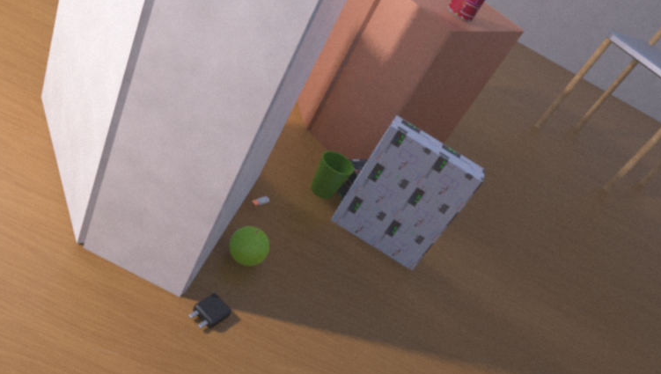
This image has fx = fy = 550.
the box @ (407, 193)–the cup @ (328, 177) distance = 19.0 cm.
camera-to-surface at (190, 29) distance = 65.1 cm.
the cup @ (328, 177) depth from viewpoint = 122.3 cm.
